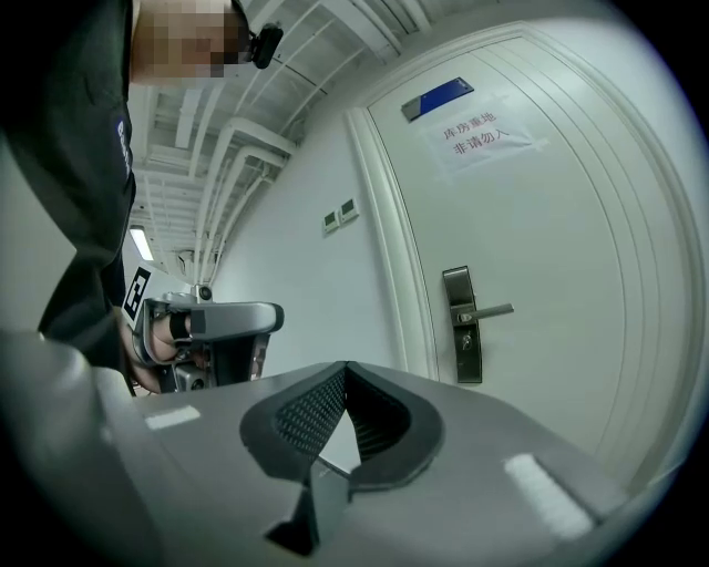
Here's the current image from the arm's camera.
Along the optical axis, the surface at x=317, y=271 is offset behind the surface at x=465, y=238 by 0.40 m.
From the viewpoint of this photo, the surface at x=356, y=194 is 0.66 m away.
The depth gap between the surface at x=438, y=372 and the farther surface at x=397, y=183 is 0.09 m.
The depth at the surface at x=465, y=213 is 0.41 m.
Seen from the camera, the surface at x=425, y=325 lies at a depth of 0.49 m.
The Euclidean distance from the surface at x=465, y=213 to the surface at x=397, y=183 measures 0.27 m.
